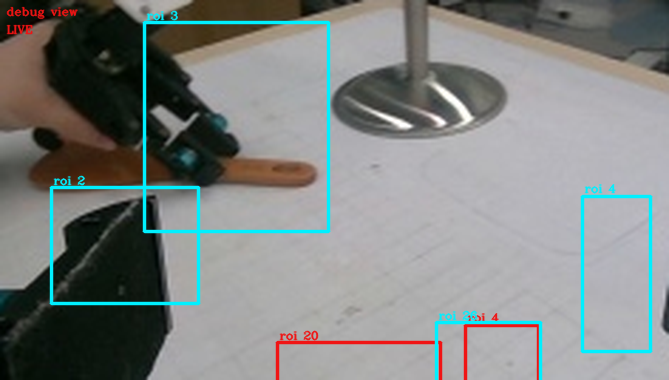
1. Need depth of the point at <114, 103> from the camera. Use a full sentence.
The camera's distance to the point at <114, 103> comes out to 389 mm.
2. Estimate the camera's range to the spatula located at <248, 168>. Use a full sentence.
The distance from the camera to the spatula located at <248, 168> is 437 mm.
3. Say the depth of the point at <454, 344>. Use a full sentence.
In camera coordinates, the point at <454, 344> has a depth of 289 mm.
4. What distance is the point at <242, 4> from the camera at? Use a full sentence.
The camera depth at the point at <242, 4> is 2144 mm.
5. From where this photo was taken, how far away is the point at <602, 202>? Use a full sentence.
The point at <602, 202> sits 373 mm from the camera.
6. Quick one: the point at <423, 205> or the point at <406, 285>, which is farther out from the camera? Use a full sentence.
Between the point at <406, 285> and the point at <423, 205>, the object deeper in the scene is the point at <423, 205>.
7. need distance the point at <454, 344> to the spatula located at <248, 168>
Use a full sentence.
The distance of the point at <454, 344> from the spatula located at <248, 168> is about 209 mm.
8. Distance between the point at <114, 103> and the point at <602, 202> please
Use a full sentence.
The distance separating the point at <114, 103> and the point at <602, 202> is roughly 308 mm.
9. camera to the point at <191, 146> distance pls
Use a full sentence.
The range from the camera to the point at <191, 146> is 421 mm.
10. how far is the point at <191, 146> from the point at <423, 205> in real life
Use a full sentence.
The distance of the point at <423, 205> from the point at <191, 146> is about 162 mm.
